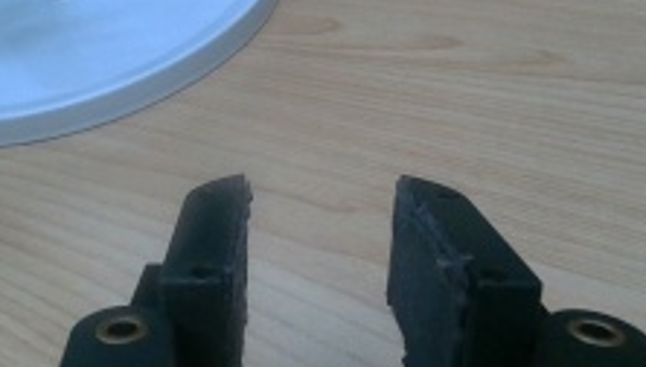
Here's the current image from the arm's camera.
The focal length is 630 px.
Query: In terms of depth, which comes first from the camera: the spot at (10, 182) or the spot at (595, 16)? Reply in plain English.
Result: Between the spot at (10, 182) and the spot at (595, 16), the one that comes first in depth is the spot at (10, 182).
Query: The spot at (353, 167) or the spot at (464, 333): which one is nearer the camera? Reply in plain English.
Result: Checking the spot at (353, 167) against the spot at (464, 333), the one with less depth is the spot at (464, 333).
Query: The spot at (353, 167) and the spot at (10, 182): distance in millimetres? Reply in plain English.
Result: The direct distance between the spot at (353, 167) and the spot at (10, 182) works out to 121 mm.
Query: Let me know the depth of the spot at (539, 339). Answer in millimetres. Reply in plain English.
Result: The camera is separated from the spot at (539, 339) by 75 mm.
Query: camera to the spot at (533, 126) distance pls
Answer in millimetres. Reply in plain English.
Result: The spot at (533, 126) is at a depth of 211 mm.
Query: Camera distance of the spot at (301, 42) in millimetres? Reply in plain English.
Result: The photo places the spot at (301, 42) at a depth of 260 mm.
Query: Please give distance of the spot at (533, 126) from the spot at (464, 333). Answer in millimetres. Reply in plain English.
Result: A string stretched from the spot at (533, 126) to the spot at (464, 333) would measure 148 mm.
